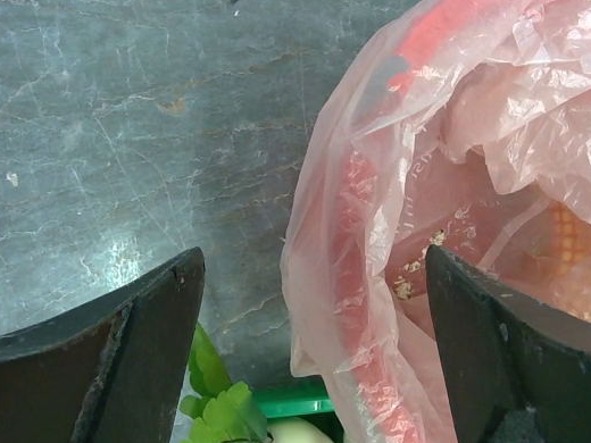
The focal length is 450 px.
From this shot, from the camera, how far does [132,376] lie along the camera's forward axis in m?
0.098

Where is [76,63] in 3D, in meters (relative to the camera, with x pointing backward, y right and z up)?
(-0.335, -0.163, 0.119)

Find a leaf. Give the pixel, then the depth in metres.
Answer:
[216, 428], 0.253 metres

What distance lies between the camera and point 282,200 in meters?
0.370

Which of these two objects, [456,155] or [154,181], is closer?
[456,155]

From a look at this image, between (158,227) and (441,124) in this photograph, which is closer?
(441,124)

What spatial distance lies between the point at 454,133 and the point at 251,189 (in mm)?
170

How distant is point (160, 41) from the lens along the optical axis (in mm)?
347

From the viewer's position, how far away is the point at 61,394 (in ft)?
0.242

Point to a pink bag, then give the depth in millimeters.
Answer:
(494, 155), 242 millimeters

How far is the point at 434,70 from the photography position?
6.26 inches

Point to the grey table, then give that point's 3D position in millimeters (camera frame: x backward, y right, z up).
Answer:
(121,100), at (-342, -133, 92)

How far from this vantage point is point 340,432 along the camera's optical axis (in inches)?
13.21

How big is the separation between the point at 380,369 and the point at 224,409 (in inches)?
5.40

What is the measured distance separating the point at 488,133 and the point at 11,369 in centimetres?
22.7

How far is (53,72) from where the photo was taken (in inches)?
13.05

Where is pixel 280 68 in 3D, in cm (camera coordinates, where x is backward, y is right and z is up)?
(-36.8, -1.3, 12.8)

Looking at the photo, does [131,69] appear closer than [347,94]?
No

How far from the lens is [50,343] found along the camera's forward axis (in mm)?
77

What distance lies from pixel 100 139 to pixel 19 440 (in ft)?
1.008
